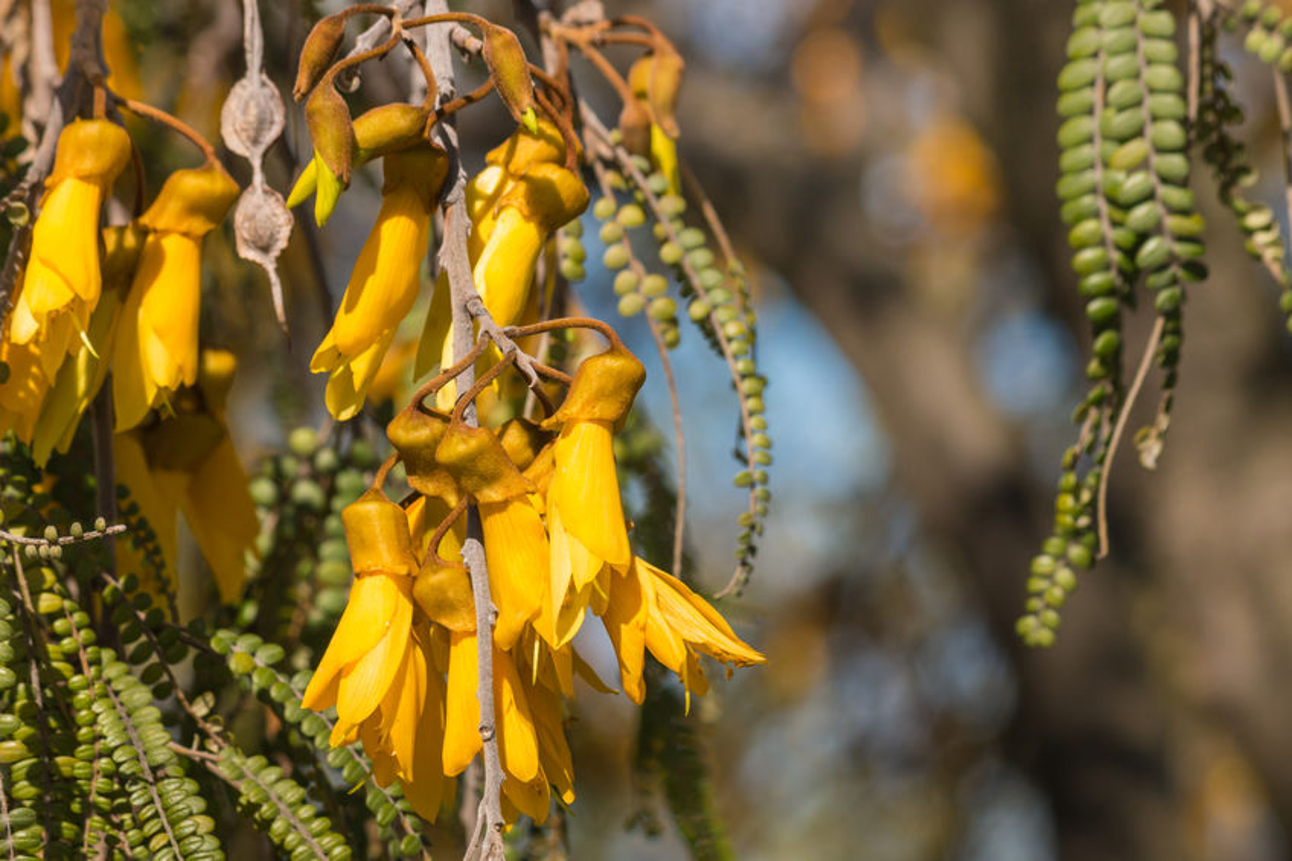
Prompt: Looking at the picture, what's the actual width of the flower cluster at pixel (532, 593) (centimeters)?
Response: 5.4 centimeters

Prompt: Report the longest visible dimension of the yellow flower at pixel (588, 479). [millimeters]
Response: 40 millimeters

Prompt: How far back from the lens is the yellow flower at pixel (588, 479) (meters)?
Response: 0.257 meters

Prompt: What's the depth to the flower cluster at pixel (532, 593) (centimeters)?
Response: 25.4 centimeters

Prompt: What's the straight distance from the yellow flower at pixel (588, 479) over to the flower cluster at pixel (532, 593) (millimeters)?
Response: 17 millimeters

